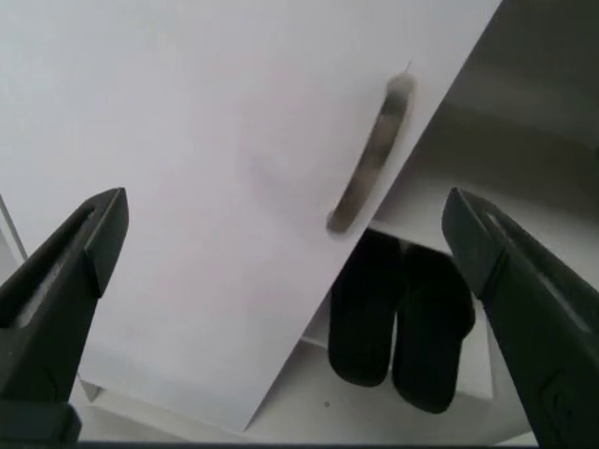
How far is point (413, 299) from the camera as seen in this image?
58.3 cm

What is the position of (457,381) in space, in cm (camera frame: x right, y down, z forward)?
(20.1, 20.3, 56.7)

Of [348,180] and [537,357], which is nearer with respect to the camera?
[537,357]

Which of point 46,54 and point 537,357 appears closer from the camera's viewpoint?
point 537,357

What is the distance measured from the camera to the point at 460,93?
0.483m

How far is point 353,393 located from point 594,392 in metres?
0.711

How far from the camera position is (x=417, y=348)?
0.547 metres

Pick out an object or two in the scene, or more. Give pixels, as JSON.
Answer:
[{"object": "door handle", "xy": [366, 165]}]

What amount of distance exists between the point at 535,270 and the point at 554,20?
1.418 feet

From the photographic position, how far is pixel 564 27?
43.0 centimetres

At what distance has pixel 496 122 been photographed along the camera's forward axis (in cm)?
49.0

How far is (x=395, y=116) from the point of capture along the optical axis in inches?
7.84

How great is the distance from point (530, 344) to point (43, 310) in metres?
0.096

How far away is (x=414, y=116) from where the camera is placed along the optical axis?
199 mm

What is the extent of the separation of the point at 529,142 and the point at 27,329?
51.3 cm

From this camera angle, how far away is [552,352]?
8.5cm

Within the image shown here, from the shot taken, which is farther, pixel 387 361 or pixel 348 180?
pixel 387 361

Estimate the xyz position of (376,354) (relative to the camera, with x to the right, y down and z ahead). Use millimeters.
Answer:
(96, 165, 551)
